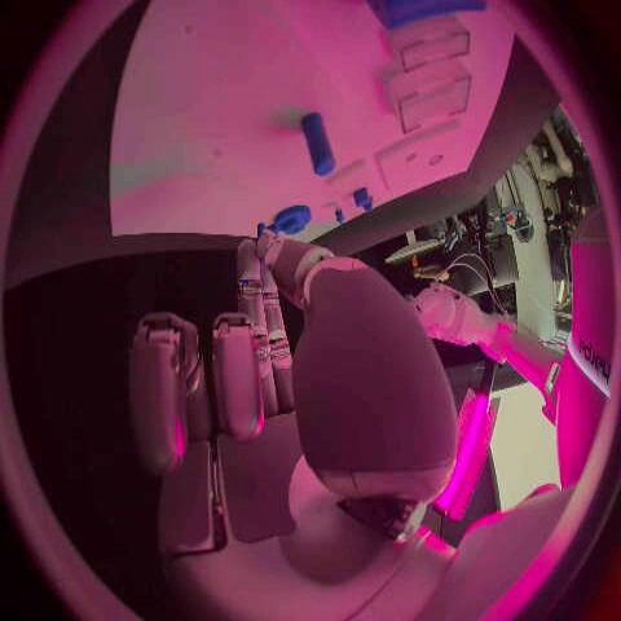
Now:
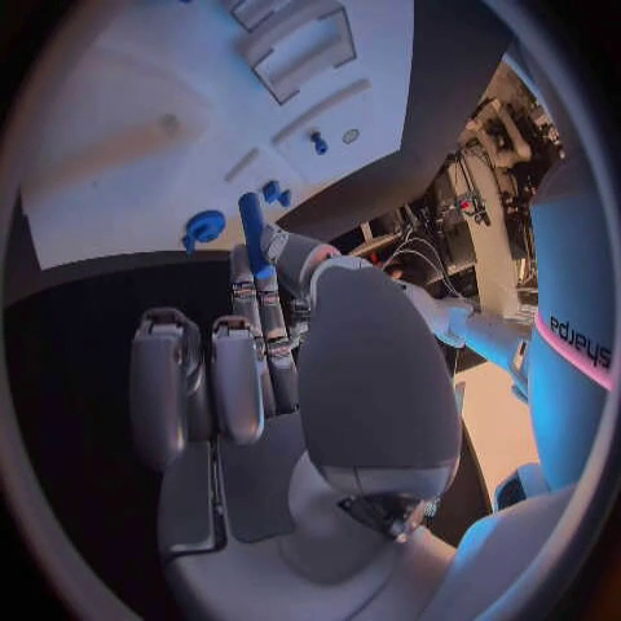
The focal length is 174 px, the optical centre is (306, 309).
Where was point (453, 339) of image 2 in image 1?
[495, 354]
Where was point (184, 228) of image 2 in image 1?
[273, 218]
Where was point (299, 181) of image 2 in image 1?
[383, 190]
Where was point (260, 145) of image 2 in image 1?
[366, 157]
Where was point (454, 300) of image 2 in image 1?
[499, 316]
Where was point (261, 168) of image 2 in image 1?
[359, 176]
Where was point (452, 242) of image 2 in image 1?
[495, 255]
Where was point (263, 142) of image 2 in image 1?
[368, 156]
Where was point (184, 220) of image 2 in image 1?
[275, 211]
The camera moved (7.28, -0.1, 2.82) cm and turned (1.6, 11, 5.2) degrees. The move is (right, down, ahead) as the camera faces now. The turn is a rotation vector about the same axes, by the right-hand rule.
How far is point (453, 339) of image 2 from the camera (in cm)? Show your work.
Same point in image 1: (495, 354)
Lens distortion: too large to triangulate
Depth by eye ~ 38.6 cm
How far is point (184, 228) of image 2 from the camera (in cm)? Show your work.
Same point in image 1: (273, 218)
Lens distortion: too large to triangulate
Depth by eye ~ 21.3 cm
